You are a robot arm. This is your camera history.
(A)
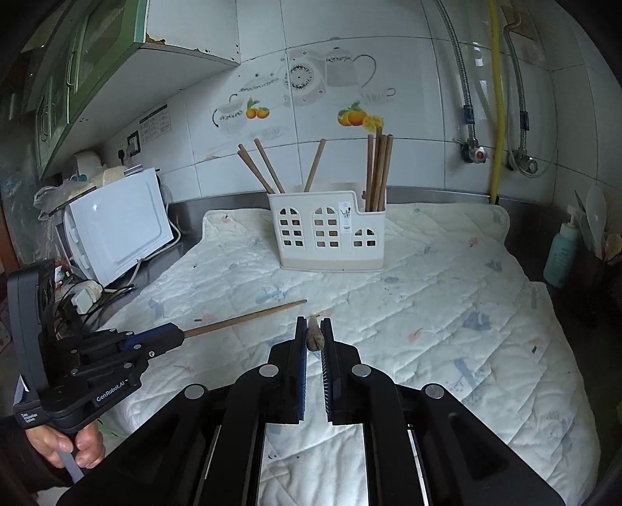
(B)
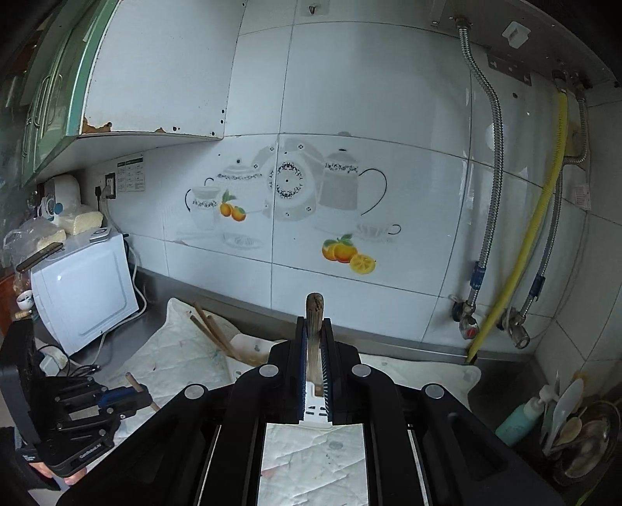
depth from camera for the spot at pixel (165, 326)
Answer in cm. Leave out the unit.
55.5
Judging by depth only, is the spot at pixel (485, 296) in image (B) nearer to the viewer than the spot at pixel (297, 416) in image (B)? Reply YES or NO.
NO
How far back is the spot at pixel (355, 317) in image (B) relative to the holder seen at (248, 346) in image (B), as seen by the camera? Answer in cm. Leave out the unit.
7.8
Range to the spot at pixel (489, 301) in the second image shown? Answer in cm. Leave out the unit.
36.5
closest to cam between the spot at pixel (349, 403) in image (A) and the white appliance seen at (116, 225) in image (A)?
spot at pixel (349, 403) in image (A)
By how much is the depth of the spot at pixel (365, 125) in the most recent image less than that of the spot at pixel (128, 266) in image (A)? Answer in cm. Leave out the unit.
18.5
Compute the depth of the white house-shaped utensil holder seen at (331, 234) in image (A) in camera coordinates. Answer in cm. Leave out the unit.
38.8
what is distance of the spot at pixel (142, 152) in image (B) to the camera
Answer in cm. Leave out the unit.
48.1
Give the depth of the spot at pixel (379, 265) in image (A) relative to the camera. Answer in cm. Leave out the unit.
40.4
